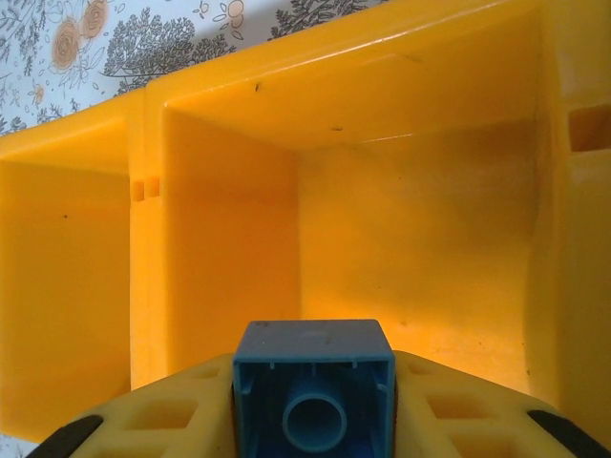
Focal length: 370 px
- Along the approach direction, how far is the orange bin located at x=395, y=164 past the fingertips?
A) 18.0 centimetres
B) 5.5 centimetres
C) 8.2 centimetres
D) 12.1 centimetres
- C
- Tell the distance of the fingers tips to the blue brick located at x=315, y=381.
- 2.0 centimetres
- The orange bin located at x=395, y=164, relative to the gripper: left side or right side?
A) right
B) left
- A
